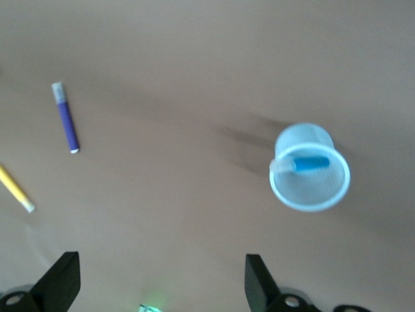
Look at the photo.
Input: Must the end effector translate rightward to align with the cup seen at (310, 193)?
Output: Yes
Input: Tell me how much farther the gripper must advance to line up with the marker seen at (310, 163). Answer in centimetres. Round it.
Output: 21 centimetres
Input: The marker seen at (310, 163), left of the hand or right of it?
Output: Right
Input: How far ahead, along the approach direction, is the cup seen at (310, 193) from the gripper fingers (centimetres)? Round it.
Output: 22 centimetres
